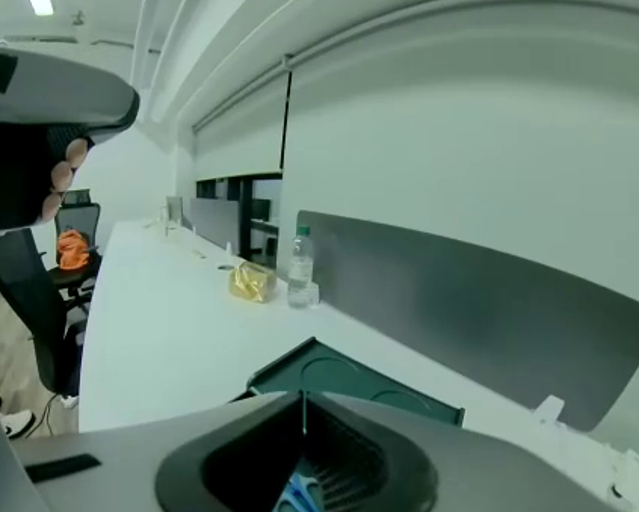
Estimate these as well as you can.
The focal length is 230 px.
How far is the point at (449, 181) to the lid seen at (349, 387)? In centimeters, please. 62.0
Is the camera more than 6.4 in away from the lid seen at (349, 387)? Yes.
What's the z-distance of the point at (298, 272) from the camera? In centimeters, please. 58.3
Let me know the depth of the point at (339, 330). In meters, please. 0.531
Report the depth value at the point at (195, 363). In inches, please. 14.1
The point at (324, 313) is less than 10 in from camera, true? No.
